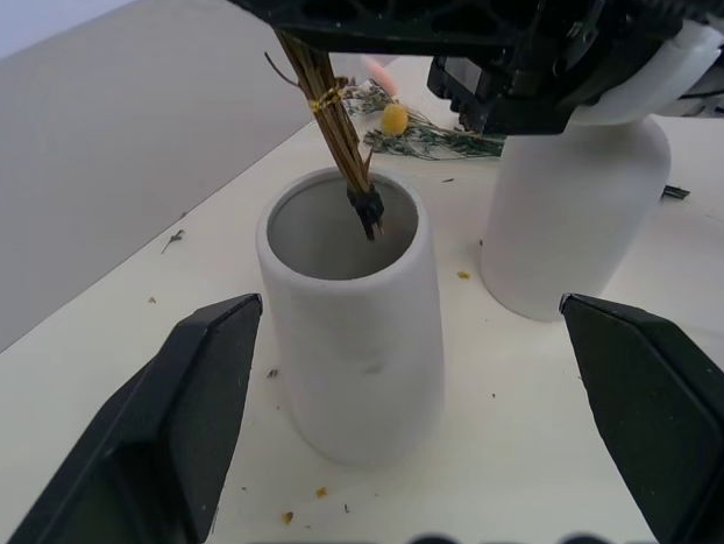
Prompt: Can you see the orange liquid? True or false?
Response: false

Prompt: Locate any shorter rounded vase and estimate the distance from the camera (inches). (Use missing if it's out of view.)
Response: (570, 225), 8 in

